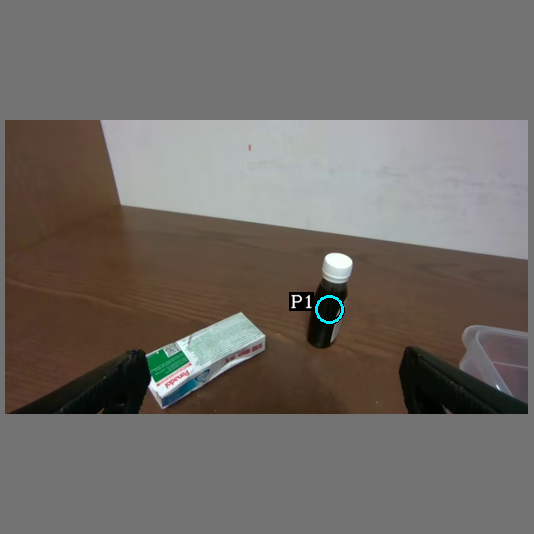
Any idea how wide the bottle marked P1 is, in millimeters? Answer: Around 33 mm across.
